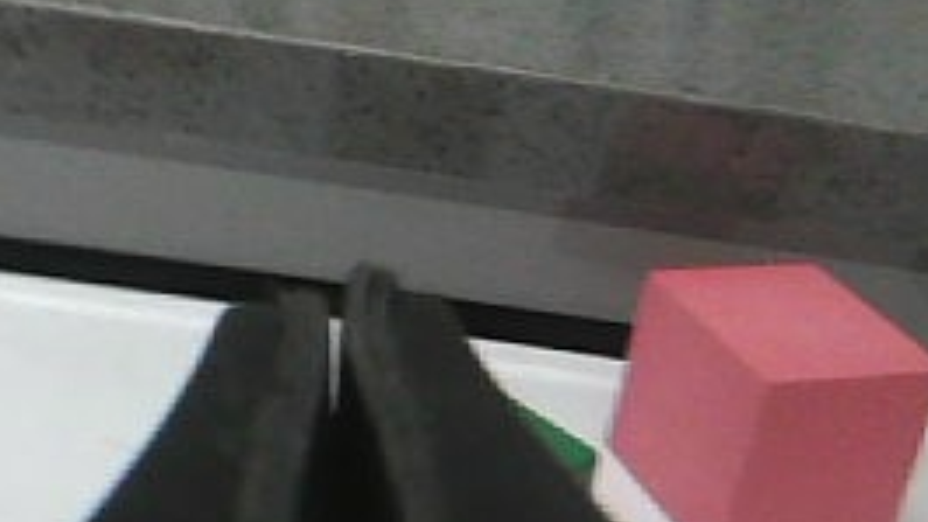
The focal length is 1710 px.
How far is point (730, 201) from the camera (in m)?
0.554
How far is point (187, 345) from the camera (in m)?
0.541
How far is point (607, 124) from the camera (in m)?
0.545
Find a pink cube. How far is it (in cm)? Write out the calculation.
Pixel: (775, 404)
Edges: (625, 385), (920, 447)
Apparent span = √((920 − 625)² + (447 − 385)²) = 301 px
Actual span ≈ 8.2 cm
Depth = focal length × actual span / apparent span = 1710 × 8.2 / 301 = 46.6 cm
